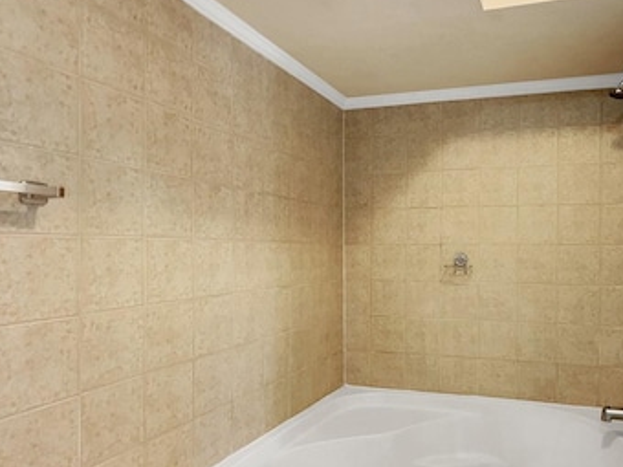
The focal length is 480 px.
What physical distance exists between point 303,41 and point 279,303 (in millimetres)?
1077

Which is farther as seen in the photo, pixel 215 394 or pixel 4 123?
pixel 215 394

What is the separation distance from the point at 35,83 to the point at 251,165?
81 centimetres

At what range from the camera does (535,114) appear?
2289 millimetres

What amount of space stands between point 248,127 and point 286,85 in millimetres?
388

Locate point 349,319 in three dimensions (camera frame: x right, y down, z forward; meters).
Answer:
(0.23, 0.49, 2.68)

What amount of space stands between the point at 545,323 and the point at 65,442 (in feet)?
6.47

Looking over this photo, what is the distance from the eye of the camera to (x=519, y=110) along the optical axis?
233cm

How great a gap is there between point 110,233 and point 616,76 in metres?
2.20

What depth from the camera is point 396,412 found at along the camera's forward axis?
2.34m

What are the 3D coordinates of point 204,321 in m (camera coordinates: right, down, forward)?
(-0.34, 0.30, 1.73)

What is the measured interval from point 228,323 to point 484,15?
1436mm

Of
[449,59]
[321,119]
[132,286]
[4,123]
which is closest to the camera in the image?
[4,123]

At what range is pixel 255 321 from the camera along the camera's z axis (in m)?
1.98

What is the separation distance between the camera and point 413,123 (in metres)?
2.58

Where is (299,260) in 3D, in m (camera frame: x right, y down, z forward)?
(-0.03, 0.13, 2.31)

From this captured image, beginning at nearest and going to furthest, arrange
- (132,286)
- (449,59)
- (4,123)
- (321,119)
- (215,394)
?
(4,123) < (132,286) < (215,394) < (449,59) < (321,119)

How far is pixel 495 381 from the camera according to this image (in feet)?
7.55

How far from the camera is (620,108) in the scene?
2106 mm

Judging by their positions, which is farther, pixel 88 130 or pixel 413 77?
pixel 413 77

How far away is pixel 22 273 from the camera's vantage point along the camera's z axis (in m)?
1.23

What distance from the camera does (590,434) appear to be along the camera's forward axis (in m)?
1.89

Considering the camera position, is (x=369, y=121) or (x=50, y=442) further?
(x=369, y=121)
